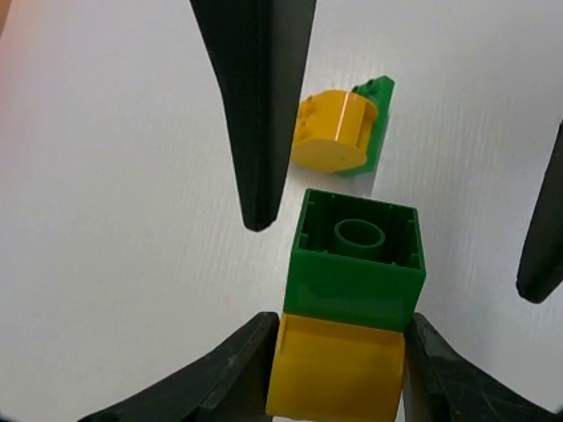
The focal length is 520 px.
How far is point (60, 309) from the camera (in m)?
0.32
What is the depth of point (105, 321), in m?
0.32
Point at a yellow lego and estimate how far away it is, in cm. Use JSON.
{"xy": [337, 373], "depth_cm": 12.7}
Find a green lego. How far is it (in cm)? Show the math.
Pixel: (356, 260)
Opposite edges: (293, 250), (425, 273)
Apparent size = sqrt((425 - 293)^2 + (273 - 250)^2) = 134 px
True size ≈ 3.2 cm
Distance = focal length * true size / apparent size = 520 * 3.2 / 134 = 12.4 cm
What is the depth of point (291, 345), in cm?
12.9
